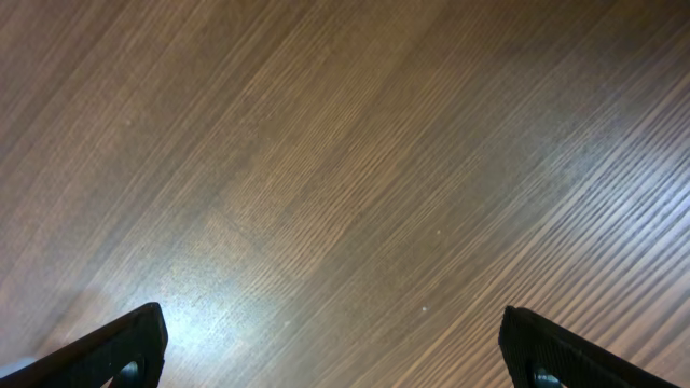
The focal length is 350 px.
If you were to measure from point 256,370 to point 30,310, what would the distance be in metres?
0.221

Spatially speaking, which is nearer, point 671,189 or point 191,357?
point 671,189

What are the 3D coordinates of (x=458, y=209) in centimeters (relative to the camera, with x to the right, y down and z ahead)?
(9.5, 1.4, 28.6)

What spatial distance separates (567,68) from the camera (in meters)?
0.268

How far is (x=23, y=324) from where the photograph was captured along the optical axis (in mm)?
328

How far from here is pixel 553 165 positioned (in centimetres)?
27.6

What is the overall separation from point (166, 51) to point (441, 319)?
1.063ft

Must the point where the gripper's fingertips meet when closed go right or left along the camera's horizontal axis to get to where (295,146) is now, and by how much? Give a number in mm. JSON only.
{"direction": "left", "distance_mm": 38}

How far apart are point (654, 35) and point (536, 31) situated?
0.086 meters

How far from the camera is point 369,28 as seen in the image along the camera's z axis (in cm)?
27.7

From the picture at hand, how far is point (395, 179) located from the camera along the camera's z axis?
0.287 meters

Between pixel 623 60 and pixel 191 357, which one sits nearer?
pixel 623 60

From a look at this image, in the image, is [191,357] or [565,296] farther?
[191,357]

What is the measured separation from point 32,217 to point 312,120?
0.894ft

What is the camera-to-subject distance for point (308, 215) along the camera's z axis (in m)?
0.296

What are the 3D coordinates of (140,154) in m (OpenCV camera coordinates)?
(-0.175, -0.033, 0.302)

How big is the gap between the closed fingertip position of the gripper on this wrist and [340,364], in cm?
24.2

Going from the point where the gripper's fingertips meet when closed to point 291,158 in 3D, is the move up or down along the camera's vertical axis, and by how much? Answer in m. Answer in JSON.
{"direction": "up", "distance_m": 0.063}

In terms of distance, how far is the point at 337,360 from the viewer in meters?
0.307

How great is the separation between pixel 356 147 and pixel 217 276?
0.166 metres

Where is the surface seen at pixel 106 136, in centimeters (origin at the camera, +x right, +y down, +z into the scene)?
(-20.6, -4.9, 30.3)

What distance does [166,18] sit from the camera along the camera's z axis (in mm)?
289

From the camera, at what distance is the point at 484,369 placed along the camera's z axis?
0.297m

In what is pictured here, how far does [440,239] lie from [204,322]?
22.1cm

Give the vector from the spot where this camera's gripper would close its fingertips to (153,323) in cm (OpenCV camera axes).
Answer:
(-4.7, -0.2, -0.7)
